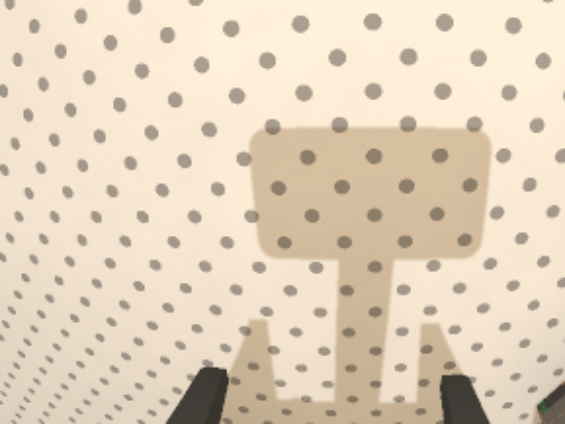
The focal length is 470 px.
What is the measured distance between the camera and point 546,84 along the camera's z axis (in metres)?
0.103

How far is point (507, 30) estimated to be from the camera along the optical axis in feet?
0.323

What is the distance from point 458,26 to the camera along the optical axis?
0.330 ft

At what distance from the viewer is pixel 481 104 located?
0.108 meters

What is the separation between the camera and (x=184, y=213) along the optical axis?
0.452ft

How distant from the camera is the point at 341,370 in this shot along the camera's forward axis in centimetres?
15.8

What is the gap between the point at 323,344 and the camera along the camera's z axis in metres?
0.154

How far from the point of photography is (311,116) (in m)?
0.118

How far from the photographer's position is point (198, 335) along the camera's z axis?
160mm
